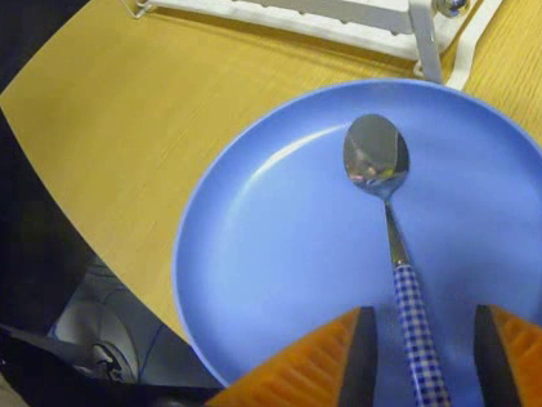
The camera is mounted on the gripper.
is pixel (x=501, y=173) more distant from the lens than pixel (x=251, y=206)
No

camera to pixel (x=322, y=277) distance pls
Approximately 20.8cm

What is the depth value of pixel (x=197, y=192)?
Approximately 22.8cm

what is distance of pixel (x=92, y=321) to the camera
Approximately 121.4cm

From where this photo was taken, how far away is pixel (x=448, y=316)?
Approximately 17.1cm

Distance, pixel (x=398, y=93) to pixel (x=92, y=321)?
Approximately 130.5cm

